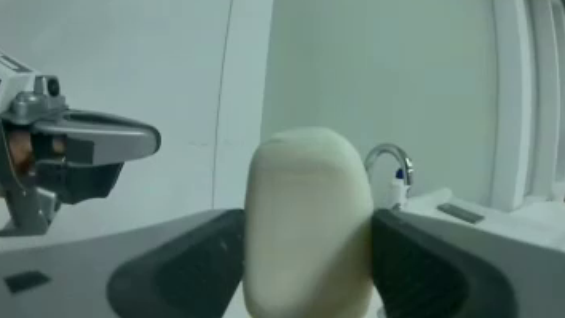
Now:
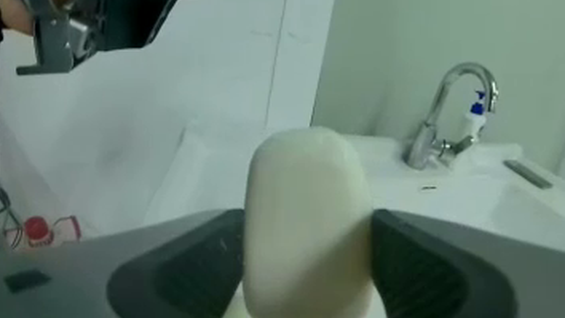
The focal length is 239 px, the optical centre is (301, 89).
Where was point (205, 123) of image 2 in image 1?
hidden
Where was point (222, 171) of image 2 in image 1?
hidden
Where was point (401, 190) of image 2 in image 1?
hidden
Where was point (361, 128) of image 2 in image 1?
hidden
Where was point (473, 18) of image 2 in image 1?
[386, 87]
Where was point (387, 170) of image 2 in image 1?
hidden
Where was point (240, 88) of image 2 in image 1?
[184, 197]
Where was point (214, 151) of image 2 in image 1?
hidden
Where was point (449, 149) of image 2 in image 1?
hidden
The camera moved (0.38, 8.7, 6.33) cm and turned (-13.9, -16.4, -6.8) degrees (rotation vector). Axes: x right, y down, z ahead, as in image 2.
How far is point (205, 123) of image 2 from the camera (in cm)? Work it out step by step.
Match in image 1: hidden, so can't triangulate
Estimated depth ≈ 49.2 cm
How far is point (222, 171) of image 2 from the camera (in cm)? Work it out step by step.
Match in image 1: hidden, so can't triangulate
Estimated depth ≈ 43.1 cm
